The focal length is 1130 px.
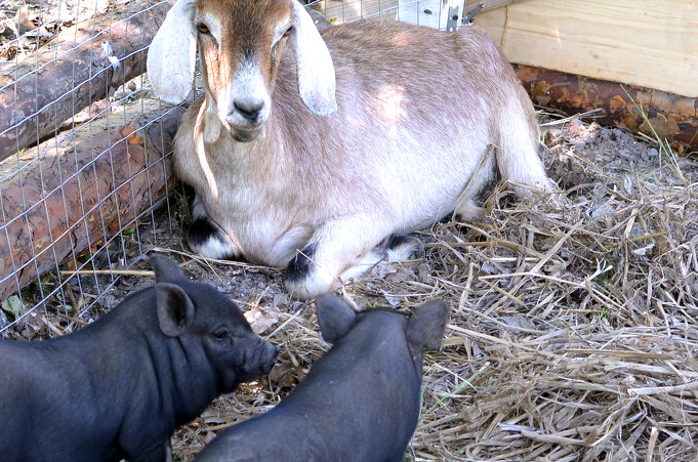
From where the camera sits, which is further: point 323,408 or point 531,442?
point 531,442

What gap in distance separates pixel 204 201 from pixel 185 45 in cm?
83

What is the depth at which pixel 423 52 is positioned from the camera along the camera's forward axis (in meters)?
5.53

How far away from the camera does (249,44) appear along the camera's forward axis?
4.05 m

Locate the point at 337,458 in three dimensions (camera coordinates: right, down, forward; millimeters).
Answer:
(-28, 569, 2801)

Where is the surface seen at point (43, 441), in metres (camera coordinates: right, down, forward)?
(-0.82, 0.56, 2.97)

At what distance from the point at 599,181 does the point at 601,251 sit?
749 mm

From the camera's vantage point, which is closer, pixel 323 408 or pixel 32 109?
pixel 323 408

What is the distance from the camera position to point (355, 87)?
513 centimetres

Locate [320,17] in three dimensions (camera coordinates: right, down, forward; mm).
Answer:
(-155, -1125, 6051)

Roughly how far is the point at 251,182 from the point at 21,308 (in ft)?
3.60

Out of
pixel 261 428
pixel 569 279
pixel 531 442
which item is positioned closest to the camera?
pixel 261 428

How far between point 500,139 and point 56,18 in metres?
2.21

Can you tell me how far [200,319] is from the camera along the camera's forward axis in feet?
10.8

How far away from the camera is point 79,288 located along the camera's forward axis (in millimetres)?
4243

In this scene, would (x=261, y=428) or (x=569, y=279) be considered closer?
(x=261, y=428)

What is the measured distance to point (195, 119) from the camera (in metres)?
4.65

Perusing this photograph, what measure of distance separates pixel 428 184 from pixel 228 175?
3.58ft

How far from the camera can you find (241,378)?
11.0 ft

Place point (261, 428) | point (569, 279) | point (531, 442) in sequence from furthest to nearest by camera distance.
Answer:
point (569, 279)
point (531, 442)
point (261, 428)

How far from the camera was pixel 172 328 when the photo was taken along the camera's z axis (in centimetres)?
318

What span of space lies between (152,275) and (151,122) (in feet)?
2.33

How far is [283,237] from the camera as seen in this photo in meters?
4.76
